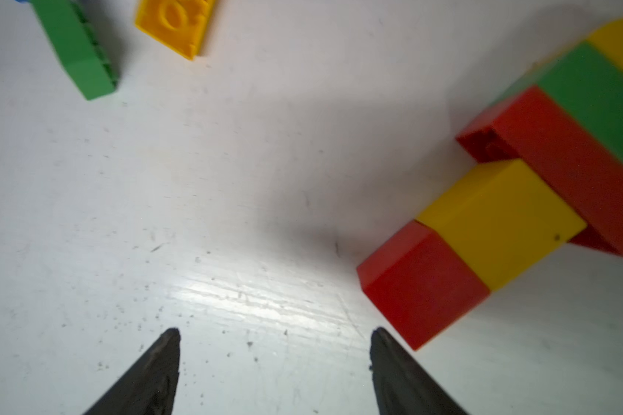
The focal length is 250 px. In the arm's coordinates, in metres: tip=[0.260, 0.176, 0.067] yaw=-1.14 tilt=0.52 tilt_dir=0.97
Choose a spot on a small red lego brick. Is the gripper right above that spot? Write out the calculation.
Small red lego brick: pixel (419, 282)
Going straight down, the gripper lands at: (303, 288)
Offset right in the image ≈ 0.054 m
Offset up in the image ≈ 0.019 m
Image right, in the arm's axes = (cos(yaw), sin(yaw)) = (cos(-1.14), sin(-1.14)) = (0.418, -0.909)
Image up, in the arm's axes = (-sin(yaw), cos(yaw)) = (0.909, 0.418)
Move = offset right × image right + offset up × image up = 0.054 × (0.418, -0.909) + 0.019 × (0.909, 0.418) = (0.040, -0.041) m
Target = tip + move = (0.260, 0.176) + (0.040, -0.041) = (0.300, 0.135) m
Length of the move = √(0.040² + (-0.041)²) = 0.057 m
Lined up (within 0.02 m)? 0.057 ≥ 0.02, so no
